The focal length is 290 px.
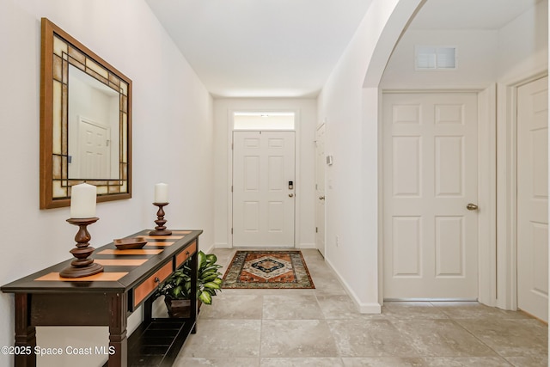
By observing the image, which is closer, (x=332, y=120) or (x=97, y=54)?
(x=97, y=54)

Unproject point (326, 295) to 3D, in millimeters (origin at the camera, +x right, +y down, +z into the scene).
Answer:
(496, 1066, 2762)

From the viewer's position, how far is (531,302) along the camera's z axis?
231cm

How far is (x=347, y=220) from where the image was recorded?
285 centimetres

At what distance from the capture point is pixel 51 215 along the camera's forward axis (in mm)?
1235

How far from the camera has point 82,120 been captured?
141cm

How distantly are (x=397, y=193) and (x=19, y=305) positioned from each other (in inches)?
101

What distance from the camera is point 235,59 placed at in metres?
3.16

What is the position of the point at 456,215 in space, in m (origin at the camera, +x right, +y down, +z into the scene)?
(1.64, 0.29, 2.61)

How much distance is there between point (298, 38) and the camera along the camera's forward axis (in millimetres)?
2688

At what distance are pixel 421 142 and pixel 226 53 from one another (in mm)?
2110

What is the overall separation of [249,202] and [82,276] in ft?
12.2

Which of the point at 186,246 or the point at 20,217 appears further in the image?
the point at 186,246

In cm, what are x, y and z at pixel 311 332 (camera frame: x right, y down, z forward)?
(26, 106, 207)

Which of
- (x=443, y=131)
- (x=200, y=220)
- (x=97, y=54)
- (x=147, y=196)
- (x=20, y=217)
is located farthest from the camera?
(x=200, y=220)

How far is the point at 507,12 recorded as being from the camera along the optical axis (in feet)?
7.43

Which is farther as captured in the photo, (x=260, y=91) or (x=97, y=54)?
(x=260, y=91)

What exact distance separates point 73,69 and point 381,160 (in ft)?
7.22

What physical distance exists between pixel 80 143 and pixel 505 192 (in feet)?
10.1

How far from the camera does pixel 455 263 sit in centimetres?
262

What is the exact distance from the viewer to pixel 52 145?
1204 millimetres

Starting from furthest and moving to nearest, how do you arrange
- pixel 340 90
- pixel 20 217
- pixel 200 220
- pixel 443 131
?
pixel 200 220 → pixel 340 90 → pixel 443 131 → pixel 20 217

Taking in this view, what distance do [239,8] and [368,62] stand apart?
107 centimetres
